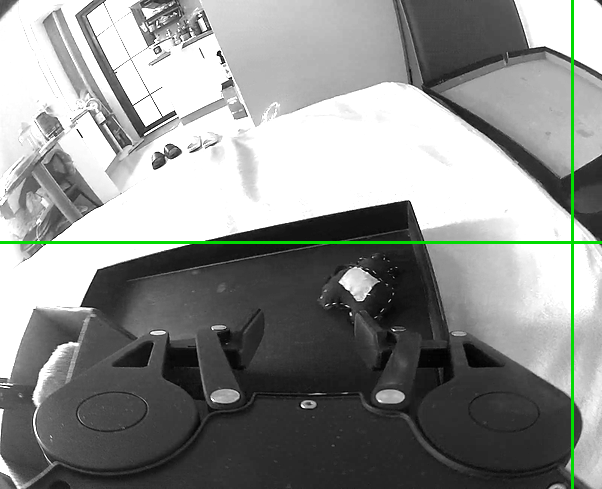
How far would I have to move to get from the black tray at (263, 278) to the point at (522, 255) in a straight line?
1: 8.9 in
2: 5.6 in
1

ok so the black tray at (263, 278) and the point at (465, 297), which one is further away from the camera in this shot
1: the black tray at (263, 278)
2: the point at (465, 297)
1

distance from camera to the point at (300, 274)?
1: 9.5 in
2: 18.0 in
1

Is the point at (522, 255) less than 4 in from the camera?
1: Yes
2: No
2

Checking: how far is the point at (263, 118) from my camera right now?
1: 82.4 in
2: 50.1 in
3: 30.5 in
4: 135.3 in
2

